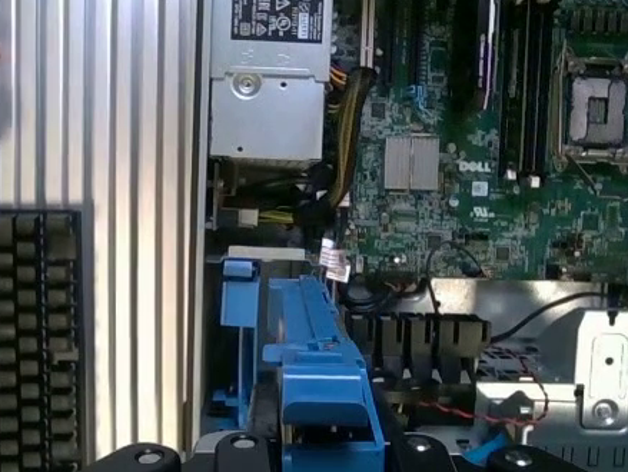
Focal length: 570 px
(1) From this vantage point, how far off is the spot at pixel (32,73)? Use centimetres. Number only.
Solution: 45.9
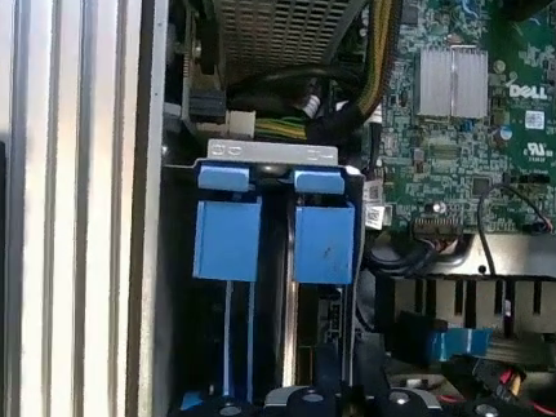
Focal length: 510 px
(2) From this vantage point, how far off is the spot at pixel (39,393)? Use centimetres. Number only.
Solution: 32.7
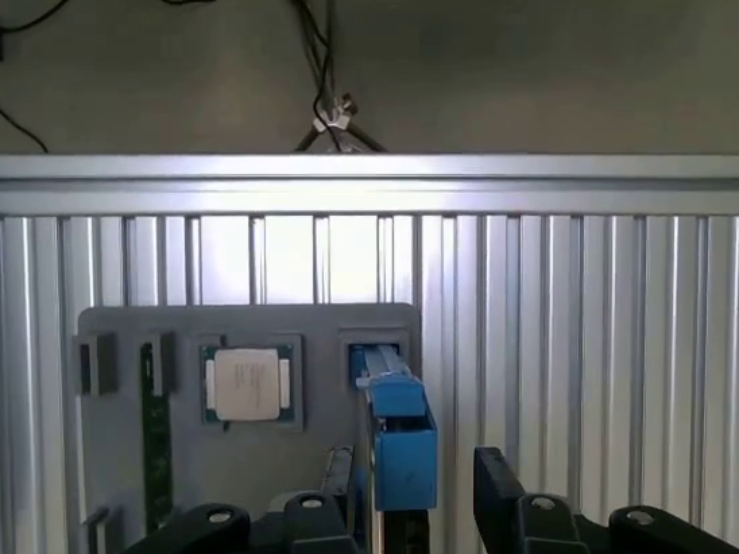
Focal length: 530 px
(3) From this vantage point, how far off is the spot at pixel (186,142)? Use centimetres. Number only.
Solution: 115.9
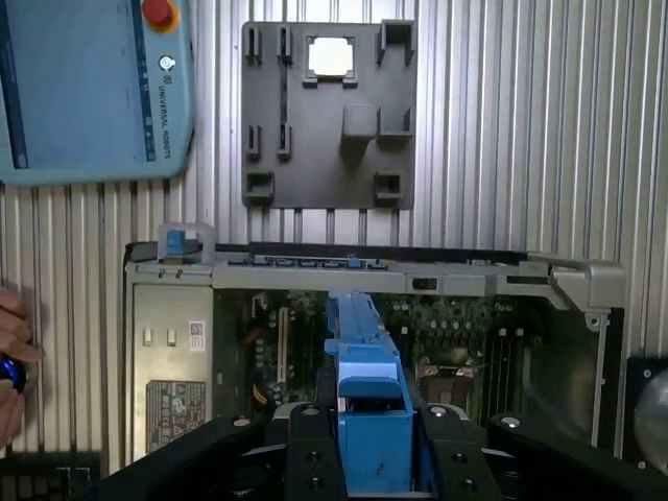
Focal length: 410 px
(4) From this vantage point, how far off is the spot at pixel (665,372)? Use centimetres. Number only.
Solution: 51.6
